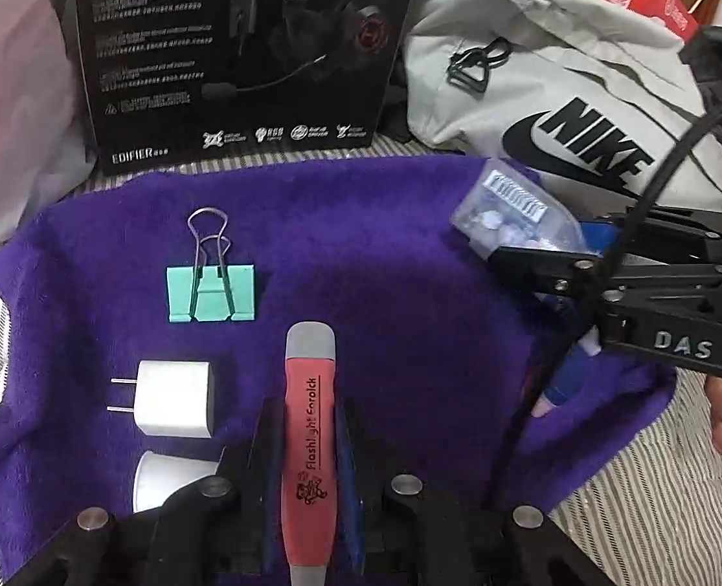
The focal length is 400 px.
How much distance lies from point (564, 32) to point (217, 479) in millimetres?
339

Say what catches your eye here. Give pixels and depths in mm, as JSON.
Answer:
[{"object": "white cube wall charger", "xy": [177, 400], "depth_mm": 129}, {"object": "black headset box", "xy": [248, 8], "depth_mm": 180}, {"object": "purple terry towel", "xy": [378, 273], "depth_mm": 221}]

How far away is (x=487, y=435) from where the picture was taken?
0.178 metres

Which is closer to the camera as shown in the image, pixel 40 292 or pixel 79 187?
pixel 40 292

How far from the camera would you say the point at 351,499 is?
0.081 meters

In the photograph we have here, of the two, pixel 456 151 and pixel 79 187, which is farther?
pixel 456 151

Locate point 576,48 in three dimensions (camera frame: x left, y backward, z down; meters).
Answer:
(-0.180, -0.240, -0.194)

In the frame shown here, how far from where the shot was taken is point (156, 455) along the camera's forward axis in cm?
11.8

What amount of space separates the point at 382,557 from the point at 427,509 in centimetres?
1.3

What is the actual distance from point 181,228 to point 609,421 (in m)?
0.268

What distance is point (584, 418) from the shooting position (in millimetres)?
197

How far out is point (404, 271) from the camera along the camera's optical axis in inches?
8.91

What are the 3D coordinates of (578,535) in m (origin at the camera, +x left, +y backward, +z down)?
(-0.120, -0.158, 0.124)

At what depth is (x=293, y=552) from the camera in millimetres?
95

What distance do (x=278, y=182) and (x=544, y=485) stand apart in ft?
0.692

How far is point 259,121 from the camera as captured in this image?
248 millimetres

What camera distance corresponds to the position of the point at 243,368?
168 millimetres

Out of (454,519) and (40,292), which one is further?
(40,292)
